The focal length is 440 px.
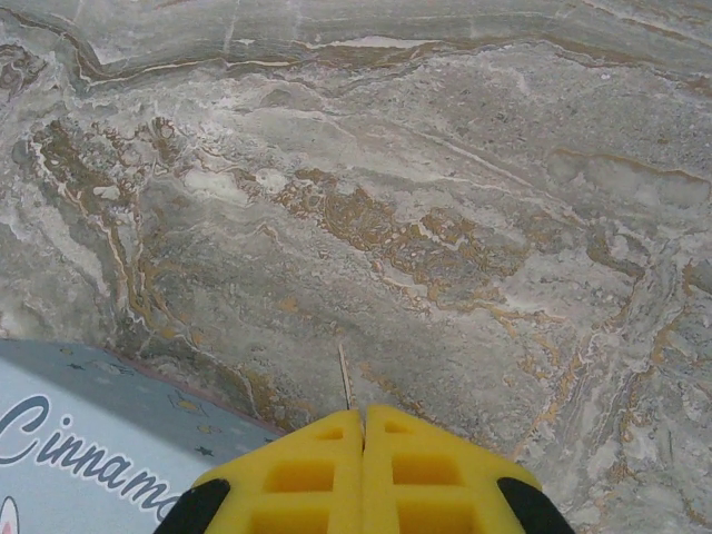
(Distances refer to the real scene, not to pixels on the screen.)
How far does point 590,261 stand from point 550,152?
0.055 metres

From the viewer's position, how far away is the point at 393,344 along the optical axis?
19.6 cm

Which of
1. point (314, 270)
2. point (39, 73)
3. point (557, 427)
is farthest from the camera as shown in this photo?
point (39, 73)

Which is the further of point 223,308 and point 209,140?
point 209,140

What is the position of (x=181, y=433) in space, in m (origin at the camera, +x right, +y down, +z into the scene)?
(-0.066, 0.063, 0.162)

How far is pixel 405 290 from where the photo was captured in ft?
0.659

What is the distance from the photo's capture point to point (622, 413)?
0.177 m

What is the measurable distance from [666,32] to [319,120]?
6.94 inches

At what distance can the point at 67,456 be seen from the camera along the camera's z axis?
147 millimetres

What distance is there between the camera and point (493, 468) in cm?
6.6

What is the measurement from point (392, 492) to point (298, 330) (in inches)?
5.75

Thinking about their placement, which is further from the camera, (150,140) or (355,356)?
(150,140)

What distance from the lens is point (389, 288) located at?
202mm

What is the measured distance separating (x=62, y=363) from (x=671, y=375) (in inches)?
10.13

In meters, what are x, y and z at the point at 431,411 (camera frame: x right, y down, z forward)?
(0.031, 0.063, 0.188)

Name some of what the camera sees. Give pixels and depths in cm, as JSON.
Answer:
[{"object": "thin key", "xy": [345, 376], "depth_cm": 19.6}]

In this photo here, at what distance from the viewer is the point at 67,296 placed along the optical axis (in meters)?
0.225

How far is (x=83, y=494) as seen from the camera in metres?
0.140
